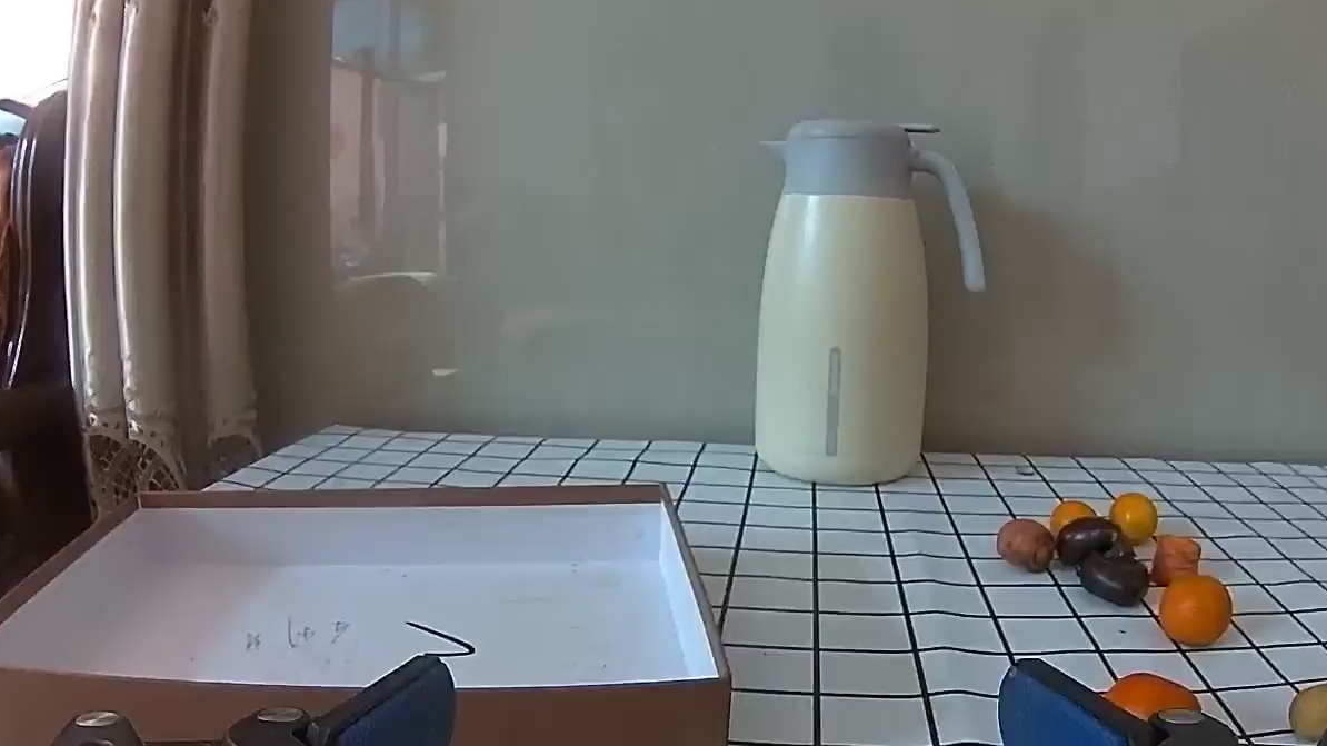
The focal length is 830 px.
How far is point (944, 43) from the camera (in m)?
0.656
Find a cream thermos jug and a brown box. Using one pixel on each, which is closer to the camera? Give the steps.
Cream thermos jug: pixel (844, 286), depth ≈ 58.7 cm
Brown box: pixel (189, 612), depth ≈ 37.4 cm
Depths: 37.4 < 58.7
Answer: brown box
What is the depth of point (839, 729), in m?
0.323
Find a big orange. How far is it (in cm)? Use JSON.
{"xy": [1196, 602], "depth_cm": 36.9}
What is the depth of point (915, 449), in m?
0.649
